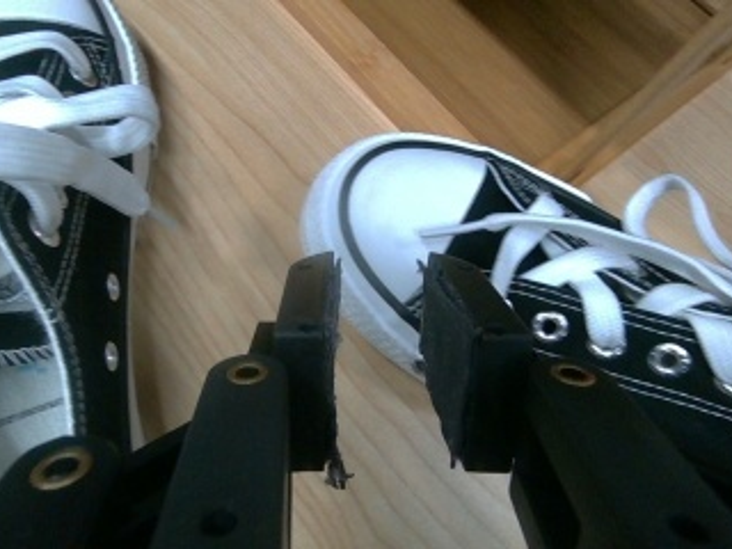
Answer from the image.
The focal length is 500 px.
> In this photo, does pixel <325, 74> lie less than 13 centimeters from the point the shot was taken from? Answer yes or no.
no
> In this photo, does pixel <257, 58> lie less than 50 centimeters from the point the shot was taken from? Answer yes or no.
yes
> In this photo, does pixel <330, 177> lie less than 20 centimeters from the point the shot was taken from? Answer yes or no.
yes
